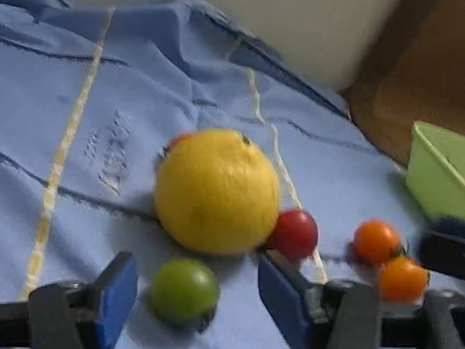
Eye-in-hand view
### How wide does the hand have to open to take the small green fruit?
Roughly 30 mm.

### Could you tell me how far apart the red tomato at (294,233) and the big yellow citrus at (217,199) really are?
Roughly 60 mm.

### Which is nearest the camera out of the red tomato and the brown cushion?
It looks like the red tomato is nearer.

